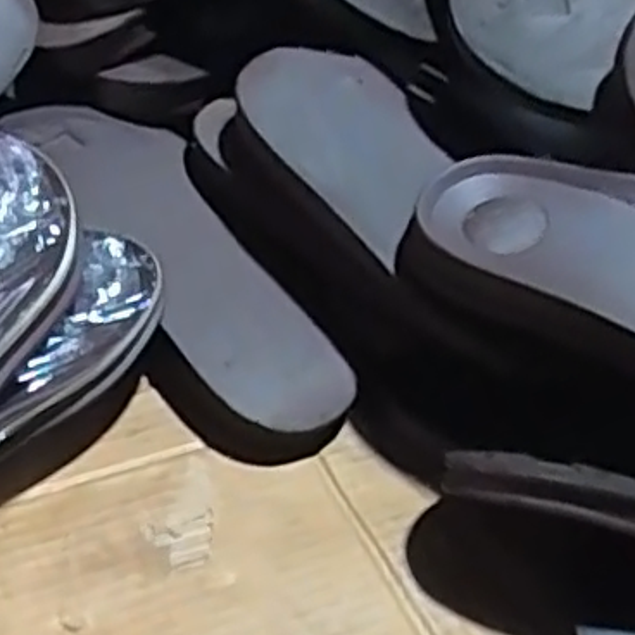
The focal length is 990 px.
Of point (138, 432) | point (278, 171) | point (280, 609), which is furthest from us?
point (278, 171)

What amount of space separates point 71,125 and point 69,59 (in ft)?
0.101

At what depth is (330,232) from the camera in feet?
1.354

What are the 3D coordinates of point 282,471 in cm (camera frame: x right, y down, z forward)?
(-1.5, 6.2, 39.6)

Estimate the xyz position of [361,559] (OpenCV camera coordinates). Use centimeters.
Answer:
(1.6, 9.1, 37.1)

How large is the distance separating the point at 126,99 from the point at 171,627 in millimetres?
258

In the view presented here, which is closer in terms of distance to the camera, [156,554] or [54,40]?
[156,554]

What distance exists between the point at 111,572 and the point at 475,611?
0.133 m

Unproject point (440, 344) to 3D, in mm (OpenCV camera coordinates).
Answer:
(46, 11, 394)

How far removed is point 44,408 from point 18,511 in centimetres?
4.5

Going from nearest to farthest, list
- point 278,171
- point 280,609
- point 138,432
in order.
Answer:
point 280,609, point 138,432, point 278,171

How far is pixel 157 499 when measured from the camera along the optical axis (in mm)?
376

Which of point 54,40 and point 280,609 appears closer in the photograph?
point 280,609

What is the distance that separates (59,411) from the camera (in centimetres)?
35.4

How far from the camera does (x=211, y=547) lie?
36.4 centimetres

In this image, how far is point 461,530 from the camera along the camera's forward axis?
0.383 meters

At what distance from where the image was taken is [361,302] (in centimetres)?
40.9

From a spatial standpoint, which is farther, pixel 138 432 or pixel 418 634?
pixel 138 432

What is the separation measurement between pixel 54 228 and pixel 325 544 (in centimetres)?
16.0

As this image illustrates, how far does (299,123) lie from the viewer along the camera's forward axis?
0.426 meters

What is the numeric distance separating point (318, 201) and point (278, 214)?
0.081ft

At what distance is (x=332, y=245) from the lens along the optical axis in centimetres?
41.3

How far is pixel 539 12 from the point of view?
41.6 cm
